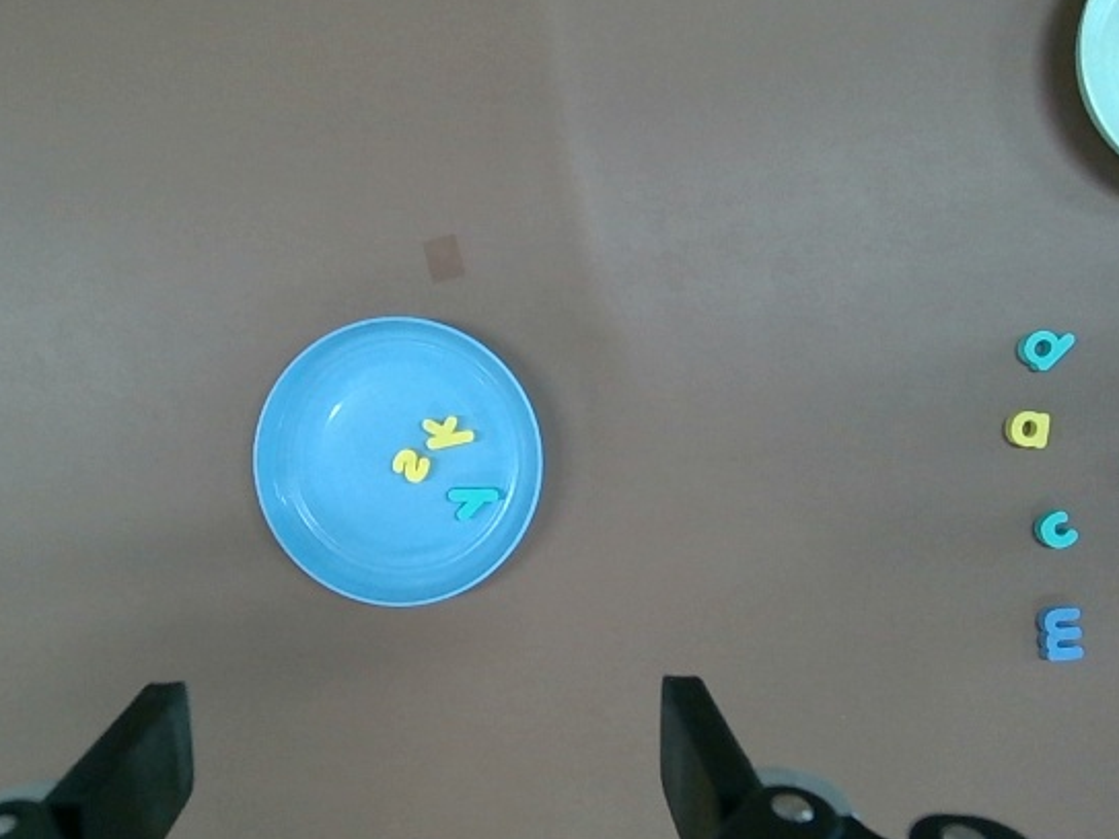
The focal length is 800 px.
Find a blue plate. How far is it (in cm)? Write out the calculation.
Location: (398, 441)
Edge pixels: (296, 359), (500, 562)
Size in pixels = sqrt((500 - 296)^2 + (562 - 359)^2) = 288 px
Real size ≈ 19.6 cm
Depth = focal length * real size / size in pixels = 800 * 19.6 / 288 = 54.4 cm
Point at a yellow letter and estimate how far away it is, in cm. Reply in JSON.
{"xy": [1029, 426], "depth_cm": 54.3}
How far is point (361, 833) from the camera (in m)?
0.579
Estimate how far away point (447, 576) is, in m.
0.552
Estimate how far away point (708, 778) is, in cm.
11.6
